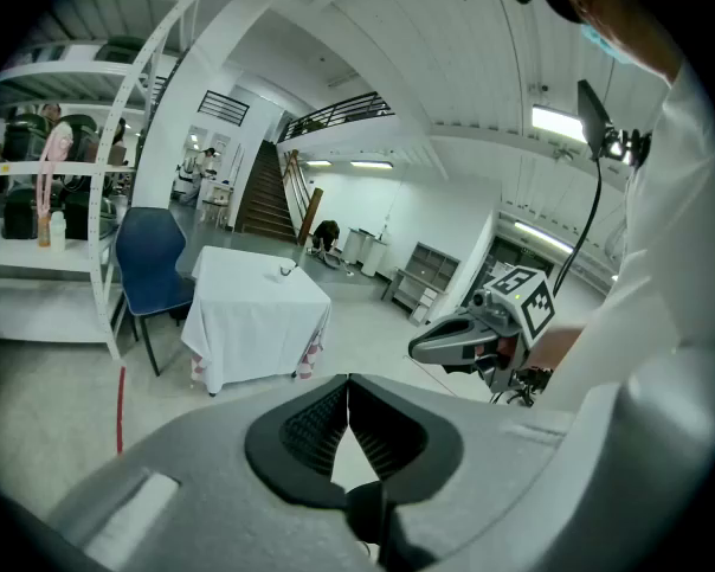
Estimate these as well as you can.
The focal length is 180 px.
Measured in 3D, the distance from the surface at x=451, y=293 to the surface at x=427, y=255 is 84 centimeters.
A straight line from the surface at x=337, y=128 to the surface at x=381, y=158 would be 124 centimeters long.
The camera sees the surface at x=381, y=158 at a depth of 380 centimeters.
